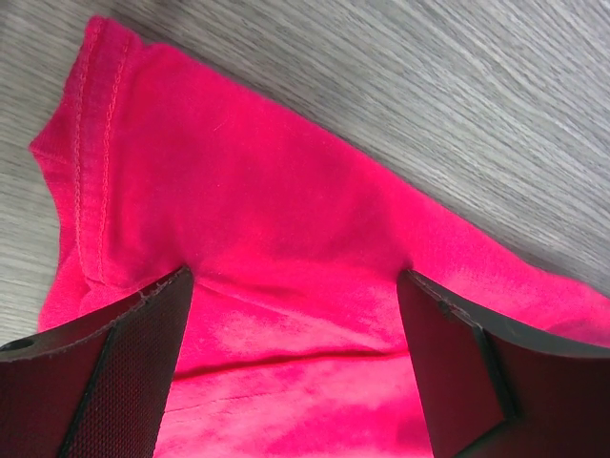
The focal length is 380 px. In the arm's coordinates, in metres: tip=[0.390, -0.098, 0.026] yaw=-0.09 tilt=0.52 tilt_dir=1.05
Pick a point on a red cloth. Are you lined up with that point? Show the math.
Red cloth: pixel (172, 167)
Where the gripper would land: (297, 276)
Gap right in the image: about -0.042 m
Gap up in the image: about 0.045 m
Image right, in the arm's axes = (cos(yaw), sin(yaw)) = (cos(-0.09), sin(-0.09)) = (0.996, -0.090)
Image up, in the arm's axes = (-sin(yaw), cos(yaw)) = (0.090, 0.996)
Move = gap right * image right + gap up * image up = -0.042 * (0.996, -0.090) + 0.045 * (0.090, 0.996) = (-0.038, 0.049) m
Target = tip + move = (0.390, -0.098) + (-0.038, 0.049) = (0.352, -0.049) m
Distance to move = sqrt((-0.038)^2 + 0.049^2) = 0.062 m
Lined up (within 0.02 m)? 0.062 >= 0.02, so no
